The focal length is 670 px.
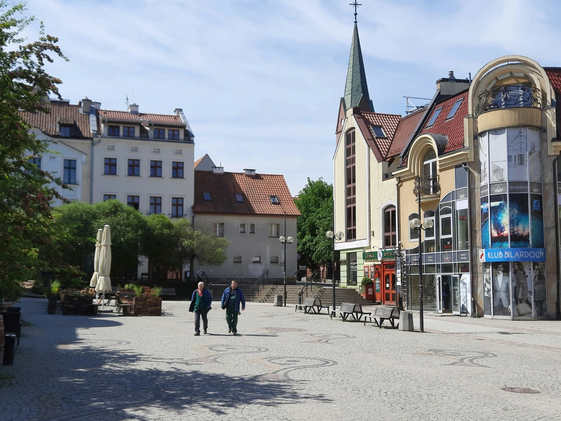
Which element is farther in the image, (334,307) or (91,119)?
(91,119)

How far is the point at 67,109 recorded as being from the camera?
58.3m

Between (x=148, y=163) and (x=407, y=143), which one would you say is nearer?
(x=407, y=143)

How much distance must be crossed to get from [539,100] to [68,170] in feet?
123

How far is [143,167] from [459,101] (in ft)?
97.0

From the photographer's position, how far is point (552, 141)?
3199 cm

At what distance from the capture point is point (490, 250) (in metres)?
32.1

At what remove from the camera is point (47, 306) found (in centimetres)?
3261

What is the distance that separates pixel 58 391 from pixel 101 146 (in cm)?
4839

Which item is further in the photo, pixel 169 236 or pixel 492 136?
pixel 169 236

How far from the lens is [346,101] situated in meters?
55.8

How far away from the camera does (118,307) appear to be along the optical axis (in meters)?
30.1

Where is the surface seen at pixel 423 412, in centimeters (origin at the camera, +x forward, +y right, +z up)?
(902, 192, -272)

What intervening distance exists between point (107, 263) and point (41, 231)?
740 inches

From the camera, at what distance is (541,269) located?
31.6 m

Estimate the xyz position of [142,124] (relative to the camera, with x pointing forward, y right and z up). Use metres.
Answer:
(58.03, -12.00, 7.43)

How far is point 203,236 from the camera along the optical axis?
5105cm

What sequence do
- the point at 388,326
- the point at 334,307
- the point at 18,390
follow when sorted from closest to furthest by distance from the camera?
the point at 18,390 → the point at 388,326 → the point at 334,307

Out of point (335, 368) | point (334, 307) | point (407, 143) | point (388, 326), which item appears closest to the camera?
point (335, 368)

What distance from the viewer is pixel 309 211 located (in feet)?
246

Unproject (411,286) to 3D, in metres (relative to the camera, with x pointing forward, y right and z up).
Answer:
(38.74, 7.52, -4.37)

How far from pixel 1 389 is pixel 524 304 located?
2608 cm

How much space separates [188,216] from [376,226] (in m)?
20.9
